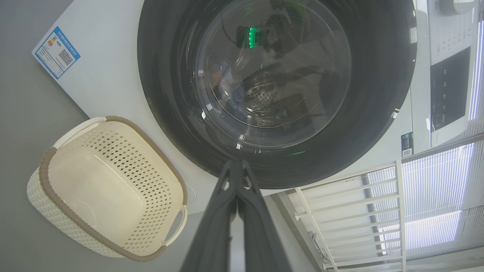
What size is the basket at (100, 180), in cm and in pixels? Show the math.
Physical size ≈ 29.0 cm
Edge pixels: (58, 140), (168, 245)
Apparent size = √((168 − 58)² + (245 − 140)²) = 152 px
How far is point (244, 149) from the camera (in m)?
0.43
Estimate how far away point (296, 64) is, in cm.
35.1
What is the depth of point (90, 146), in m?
0.43
